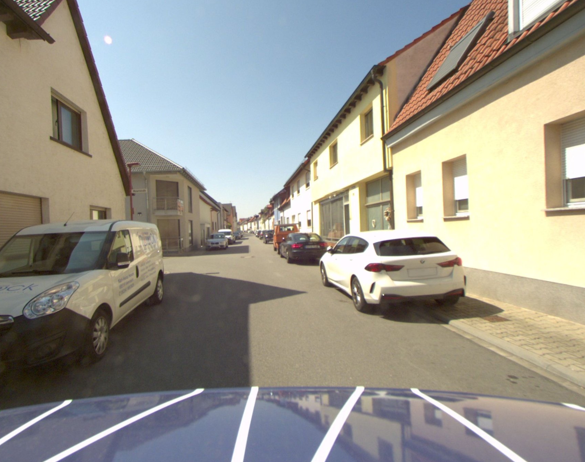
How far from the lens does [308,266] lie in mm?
14184

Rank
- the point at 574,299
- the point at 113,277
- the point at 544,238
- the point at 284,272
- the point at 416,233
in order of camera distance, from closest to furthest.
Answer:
the point at 113,277
the point at 574,299
the point at 544,238
the point at 416,233
the point at 284,272

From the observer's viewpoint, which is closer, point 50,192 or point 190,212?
point 50,192

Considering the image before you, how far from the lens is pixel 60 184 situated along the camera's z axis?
7.43 m

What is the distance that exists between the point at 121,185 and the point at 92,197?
8.00 ft

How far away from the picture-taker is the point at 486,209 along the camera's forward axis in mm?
6289

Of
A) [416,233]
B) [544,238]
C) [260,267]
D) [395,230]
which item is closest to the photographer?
[544,238]

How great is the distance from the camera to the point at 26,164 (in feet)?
20.4

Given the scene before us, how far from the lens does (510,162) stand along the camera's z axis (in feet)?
18.8

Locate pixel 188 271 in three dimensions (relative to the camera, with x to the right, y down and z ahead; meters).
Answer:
(-4.60, 1.77, 13.10)

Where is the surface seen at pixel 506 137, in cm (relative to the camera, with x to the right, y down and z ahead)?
(357, -159, 582)

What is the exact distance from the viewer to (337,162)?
676 inches

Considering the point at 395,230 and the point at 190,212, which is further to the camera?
the point at 190,212

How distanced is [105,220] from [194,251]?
15.9 meters

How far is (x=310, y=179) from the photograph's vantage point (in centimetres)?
2347

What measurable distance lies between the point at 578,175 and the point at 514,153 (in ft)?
2.98

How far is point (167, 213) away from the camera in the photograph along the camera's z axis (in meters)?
21.2

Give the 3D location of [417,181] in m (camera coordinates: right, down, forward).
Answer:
(3.40, -1.39, 9.22)

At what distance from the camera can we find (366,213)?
13359mm

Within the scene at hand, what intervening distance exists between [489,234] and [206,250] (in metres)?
22.8

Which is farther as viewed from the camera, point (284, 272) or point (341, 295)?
point (284, 272)

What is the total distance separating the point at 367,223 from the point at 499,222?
738cm

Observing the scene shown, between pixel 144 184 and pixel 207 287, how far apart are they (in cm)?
1523
